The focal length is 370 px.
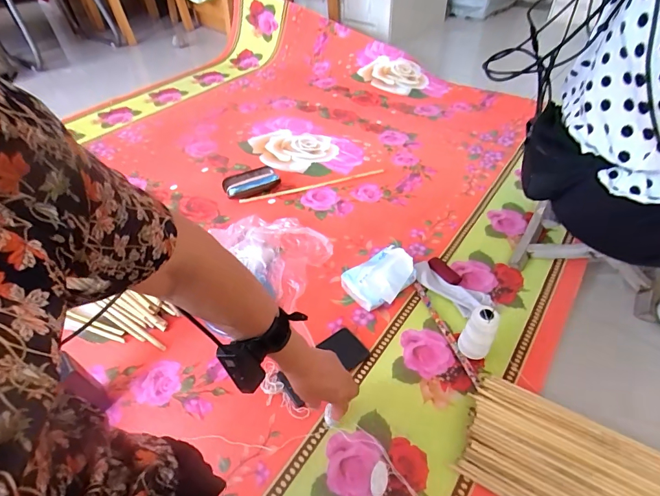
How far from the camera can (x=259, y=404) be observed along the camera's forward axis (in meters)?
0.649

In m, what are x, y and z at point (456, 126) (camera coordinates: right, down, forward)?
(0.464, -0.445, 1.350)

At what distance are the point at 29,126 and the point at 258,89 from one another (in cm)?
154.9

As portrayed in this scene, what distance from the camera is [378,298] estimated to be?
2.510 ft

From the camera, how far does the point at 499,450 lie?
0.549 metres

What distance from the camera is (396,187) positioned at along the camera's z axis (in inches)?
42.62

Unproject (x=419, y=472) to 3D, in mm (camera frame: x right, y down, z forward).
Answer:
(137, 341, 558)

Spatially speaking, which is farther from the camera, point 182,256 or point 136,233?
point 182,256

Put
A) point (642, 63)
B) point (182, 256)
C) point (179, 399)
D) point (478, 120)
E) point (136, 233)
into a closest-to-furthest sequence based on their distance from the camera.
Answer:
point (136, 233), point (182, 256), point (642, 63), point (179, 399), point (478, 120)

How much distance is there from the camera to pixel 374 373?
0.677 m

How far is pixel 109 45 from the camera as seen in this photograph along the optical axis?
2.092 metres

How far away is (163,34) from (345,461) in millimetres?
2297

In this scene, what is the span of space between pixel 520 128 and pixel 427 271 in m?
0.786

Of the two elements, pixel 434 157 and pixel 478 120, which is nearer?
pixel 434 157

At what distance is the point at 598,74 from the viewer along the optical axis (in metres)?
0.546

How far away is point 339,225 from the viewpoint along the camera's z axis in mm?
989

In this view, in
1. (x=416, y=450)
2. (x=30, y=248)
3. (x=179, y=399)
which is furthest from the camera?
(x=179, y=399)

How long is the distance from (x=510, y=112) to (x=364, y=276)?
1.001 m

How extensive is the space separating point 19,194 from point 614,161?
692mm

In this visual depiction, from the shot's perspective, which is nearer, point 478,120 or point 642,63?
point 642,63

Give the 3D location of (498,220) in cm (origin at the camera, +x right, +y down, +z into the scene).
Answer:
(44.0, -7.1, 95.4)

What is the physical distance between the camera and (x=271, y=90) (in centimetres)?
159.8

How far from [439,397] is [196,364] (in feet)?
1.471
